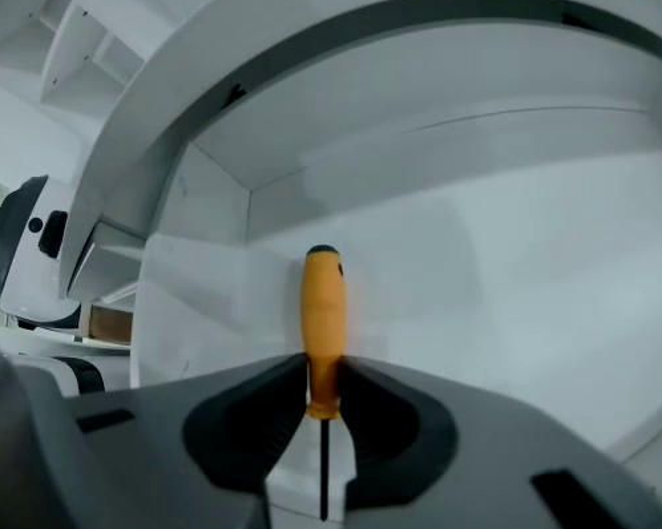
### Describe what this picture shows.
A gripper with black fingertips holds a screwdriver with an orange handle over a white, box-like space with a grey rim.

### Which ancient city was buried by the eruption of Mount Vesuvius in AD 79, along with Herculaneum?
Pompeii

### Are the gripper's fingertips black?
Yes, they are.

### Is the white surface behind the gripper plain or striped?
Plain

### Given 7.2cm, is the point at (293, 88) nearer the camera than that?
no

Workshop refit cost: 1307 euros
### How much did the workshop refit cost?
The workshop refit cost 1307 euros.

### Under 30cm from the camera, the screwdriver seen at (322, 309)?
yes

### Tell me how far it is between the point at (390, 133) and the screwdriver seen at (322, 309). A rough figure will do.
15cm

